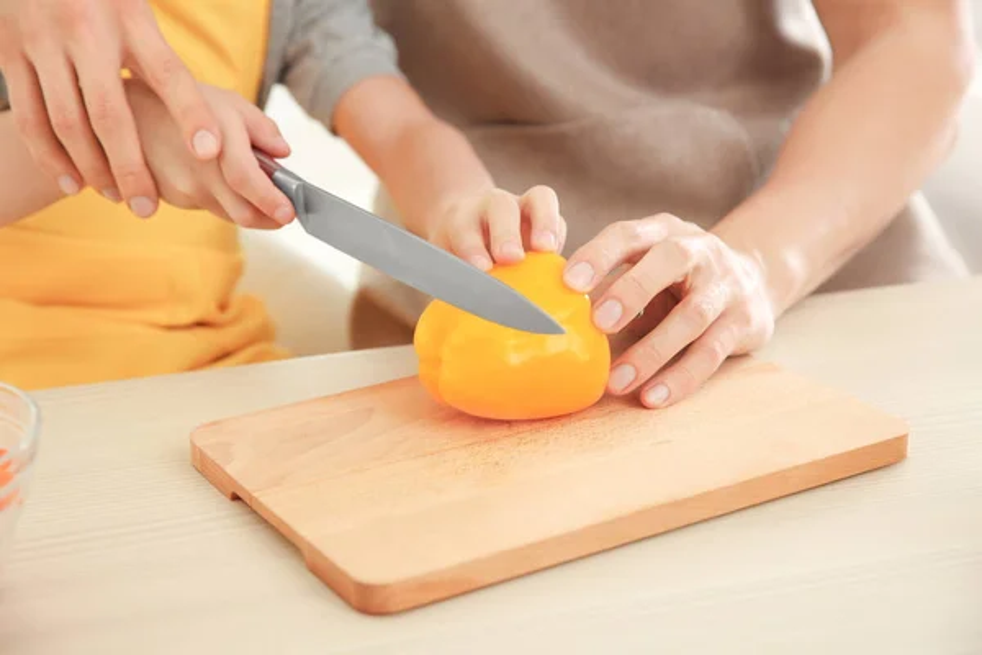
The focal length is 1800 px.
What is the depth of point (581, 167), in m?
1.310
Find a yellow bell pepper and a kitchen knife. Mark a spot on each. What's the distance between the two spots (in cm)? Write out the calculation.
Yellow bell pepper: at (514, 354), depth ~ 91.7 cm
Kitchen knife: at (405, 256), depth ~ 91.5 cm
Gap in the image plane ~ 7.5 cm
Depth gap = 91.7 - 91.5 = 0.2 cm
Straight-line distance = sqrt(gap in the image plane**2 + depth gap**2) = sqrt(7.5**2 + 0.2**2) = 7.5 cm
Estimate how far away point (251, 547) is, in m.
0.847
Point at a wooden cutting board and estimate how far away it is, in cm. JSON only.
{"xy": [526, 480], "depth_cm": 87.2}
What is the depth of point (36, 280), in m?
1.188
